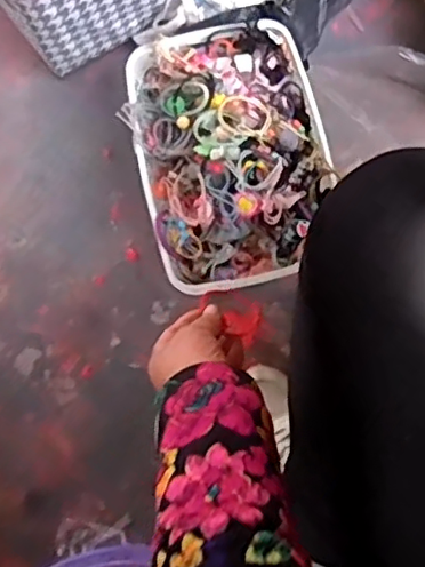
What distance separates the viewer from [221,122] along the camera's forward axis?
710 millimetres

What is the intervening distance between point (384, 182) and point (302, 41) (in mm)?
373

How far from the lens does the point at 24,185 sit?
0.850m

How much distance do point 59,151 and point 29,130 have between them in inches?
2.00

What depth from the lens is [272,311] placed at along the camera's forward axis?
80.9cm

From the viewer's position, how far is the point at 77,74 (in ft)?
2.872

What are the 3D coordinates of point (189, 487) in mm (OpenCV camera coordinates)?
(-11, 116, 418)

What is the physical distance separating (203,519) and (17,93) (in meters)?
0.659

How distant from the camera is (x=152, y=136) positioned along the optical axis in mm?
767

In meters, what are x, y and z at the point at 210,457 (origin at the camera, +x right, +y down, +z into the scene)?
(0.001, 0.102, 0.427)

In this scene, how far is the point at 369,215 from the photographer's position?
490 millimetres

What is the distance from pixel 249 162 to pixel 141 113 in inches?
5.81

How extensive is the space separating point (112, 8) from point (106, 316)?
1.158ft

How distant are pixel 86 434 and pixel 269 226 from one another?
30.7 cm

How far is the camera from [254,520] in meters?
0.393

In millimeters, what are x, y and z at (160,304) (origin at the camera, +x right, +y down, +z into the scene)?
(-57, 21, 818)

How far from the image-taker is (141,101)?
77.6 centimetres

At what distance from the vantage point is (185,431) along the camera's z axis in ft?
1.466
